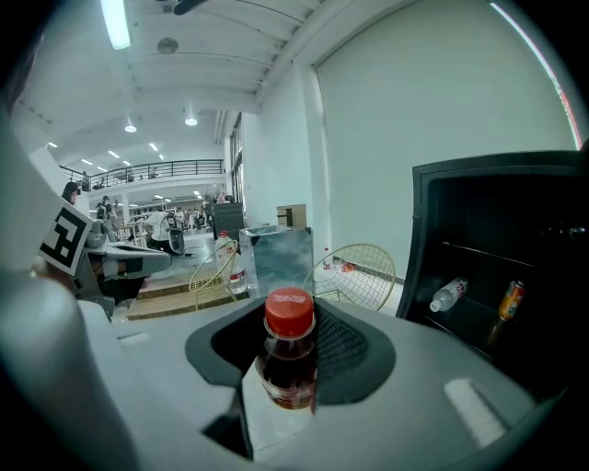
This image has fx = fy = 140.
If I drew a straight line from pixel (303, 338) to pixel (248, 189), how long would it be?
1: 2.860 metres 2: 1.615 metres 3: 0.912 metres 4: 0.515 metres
1

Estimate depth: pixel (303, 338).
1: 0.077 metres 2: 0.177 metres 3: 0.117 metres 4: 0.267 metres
1

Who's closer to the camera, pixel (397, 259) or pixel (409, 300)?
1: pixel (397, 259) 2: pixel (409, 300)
2

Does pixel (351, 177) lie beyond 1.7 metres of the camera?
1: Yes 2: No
2

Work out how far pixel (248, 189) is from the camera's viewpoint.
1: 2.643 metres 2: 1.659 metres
1

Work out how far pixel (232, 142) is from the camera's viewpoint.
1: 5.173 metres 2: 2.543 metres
1

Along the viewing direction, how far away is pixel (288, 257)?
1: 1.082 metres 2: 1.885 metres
1

